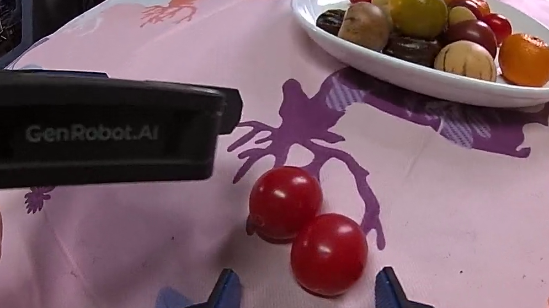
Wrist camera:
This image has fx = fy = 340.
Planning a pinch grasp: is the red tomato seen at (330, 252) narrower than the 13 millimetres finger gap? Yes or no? no
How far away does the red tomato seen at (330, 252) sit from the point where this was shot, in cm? 11.7 centimetres
